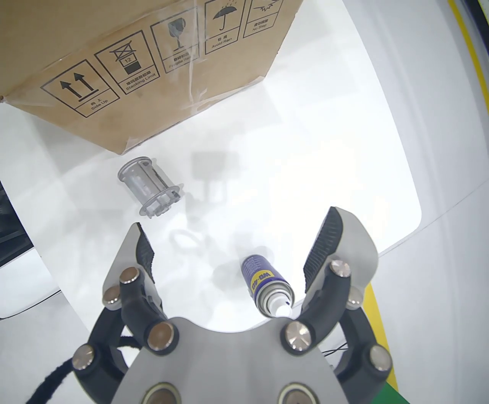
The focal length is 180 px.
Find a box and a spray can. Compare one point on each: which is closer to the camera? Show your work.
Box: at (112, 72), depth: about 12.0 cm
Spray can: at (272, 294), depth: about 19.2 cm
Comparison: 12.0 < 19.2
Closer: box
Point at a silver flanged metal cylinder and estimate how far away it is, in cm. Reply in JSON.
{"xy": [138, 174], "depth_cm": 21.7}
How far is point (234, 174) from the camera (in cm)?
27.5
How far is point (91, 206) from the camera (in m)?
0.250
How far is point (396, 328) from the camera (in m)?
1.135
